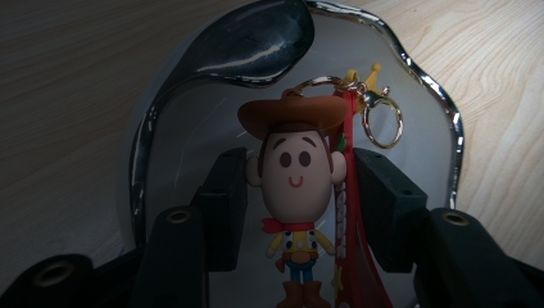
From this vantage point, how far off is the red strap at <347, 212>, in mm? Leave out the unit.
97
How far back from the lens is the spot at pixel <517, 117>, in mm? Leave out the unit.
236
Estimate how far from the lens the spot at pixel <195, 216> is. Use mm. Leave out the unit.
69
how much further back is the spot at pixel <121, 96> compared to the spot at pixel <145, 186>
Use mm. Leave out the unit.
130
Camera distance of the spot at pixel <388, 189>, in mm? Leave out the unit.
75
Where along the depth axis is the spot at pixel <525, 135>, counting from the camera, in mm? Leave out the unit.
229
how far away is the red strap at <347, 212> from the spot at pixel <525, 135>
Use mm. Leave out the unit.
229
